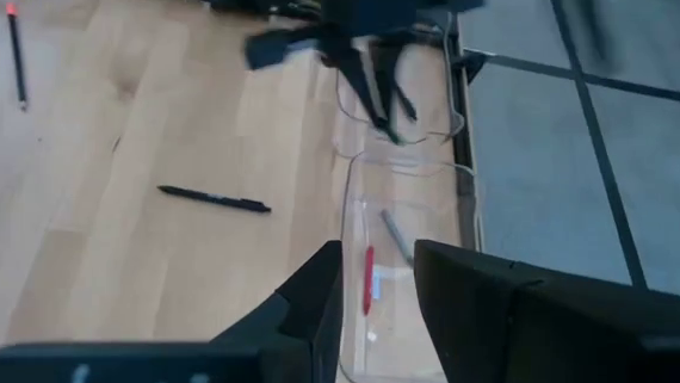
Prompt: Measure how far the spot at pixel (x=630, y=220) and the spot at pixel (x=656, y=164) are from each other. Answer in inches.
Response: 17.7 inches

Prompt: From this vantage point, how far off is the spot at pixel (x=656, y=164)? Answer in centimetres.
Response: 201.4 centimetres

